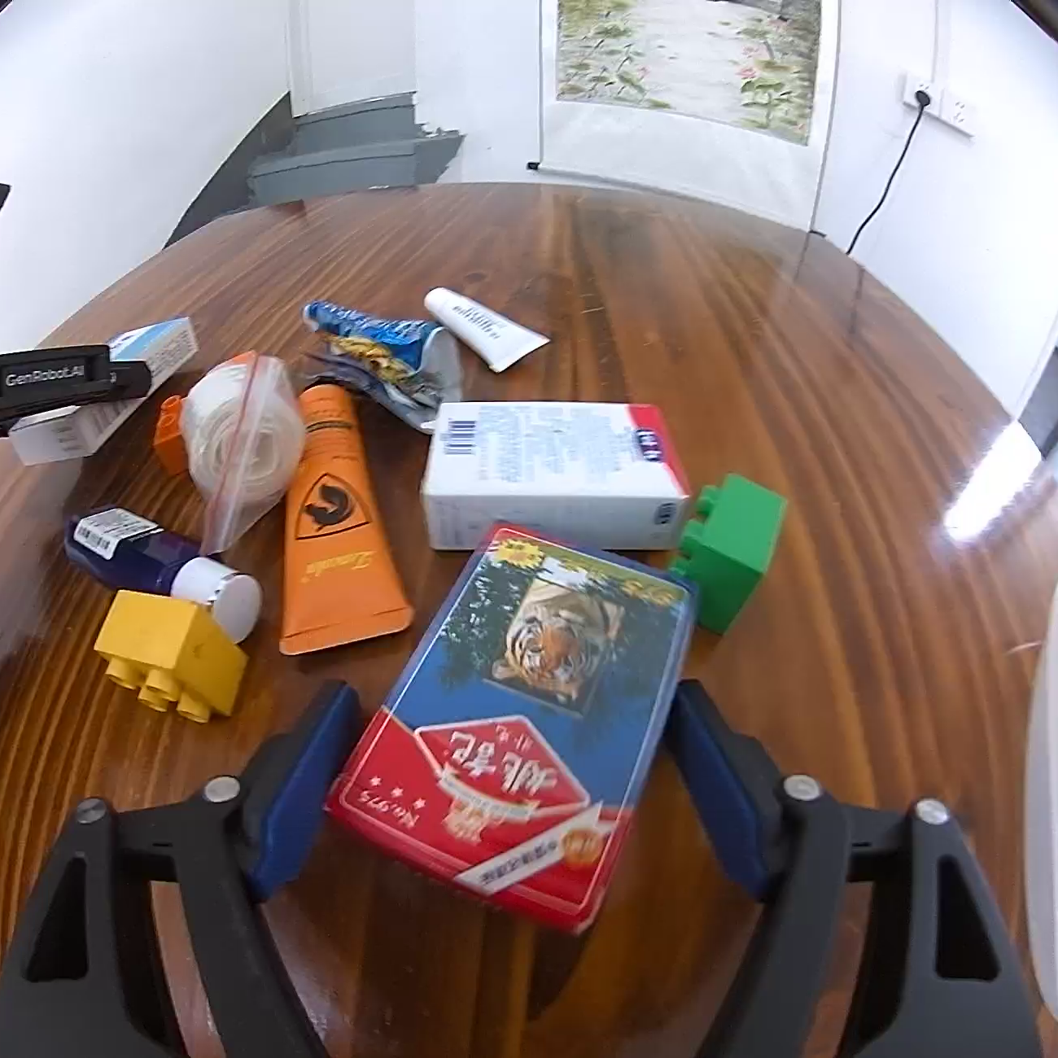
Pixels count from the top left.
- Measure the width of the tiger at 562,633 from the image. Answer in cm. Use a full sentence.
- The estimated width of the tiger at 562,633 is 2.3 centimetres.
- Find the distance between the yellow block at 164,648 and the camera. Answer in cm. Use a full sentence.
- From where the picture was taken, the yellow block at 164,648 is about 9.7 centimetres away.
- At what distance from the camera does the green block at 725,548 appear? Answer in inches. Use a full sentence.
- Seen from the camera, the green block at 725,548 lies at a depth of 4.6 inches.
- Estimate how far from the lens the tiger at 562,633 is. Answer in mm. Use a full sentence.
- The tiger at 562,633 appears at a camera distance of 113 millimetres.
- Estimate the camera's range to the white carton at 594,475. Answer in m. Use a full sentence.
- Measured from the camera, the white carton at 594,475 is 0.139 metres away.
